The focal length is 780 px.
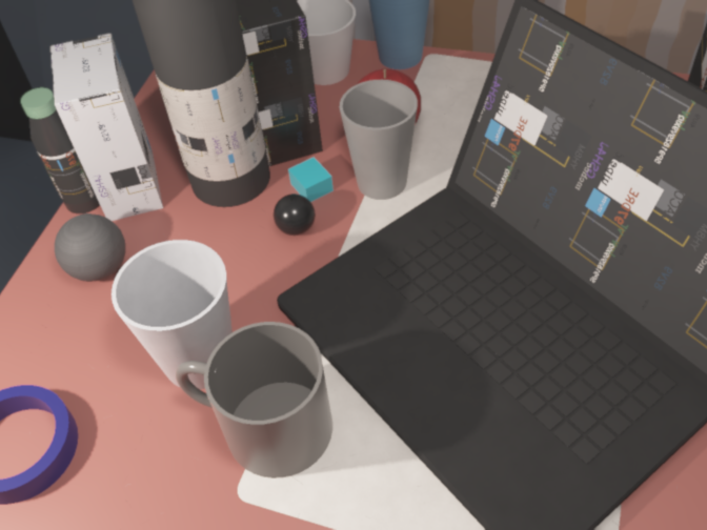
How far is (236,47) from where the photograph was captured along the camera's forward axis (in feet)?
2.313

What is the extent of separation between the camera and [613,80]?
64.3cm

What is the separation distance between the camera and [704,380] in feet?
2.118

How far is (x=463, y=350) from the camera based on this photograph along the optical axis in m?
0.681

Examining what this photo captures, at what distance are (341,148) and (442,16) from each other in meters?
0.433

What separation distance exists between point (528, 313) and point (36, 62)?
7.431ft

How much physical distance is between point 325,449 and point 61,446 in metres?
0.216

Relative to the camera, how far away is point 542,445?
2.037 ft

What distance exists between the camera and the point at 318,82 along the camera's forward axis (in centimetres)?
95.0

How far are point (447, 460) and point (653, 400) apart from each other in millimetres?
179

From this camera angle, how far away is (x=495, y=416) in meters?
0.639

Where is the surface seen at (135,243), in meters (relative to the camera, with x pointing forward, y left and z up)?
(0.805, 0.227, 0.022)

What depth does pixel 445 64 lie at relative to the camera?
961 mm

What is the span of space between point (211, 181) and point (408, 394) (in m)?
0.310

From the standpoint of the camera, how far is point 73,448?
65.3 cm

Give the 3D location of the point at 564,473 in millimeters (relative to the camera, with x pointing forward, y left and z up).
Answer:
(605, -164, -163)

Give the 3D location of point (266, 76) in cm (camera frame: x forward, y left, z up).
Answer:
(77.6, 8.7, 18.9)

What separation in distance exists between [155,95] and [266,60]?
0.255 meters
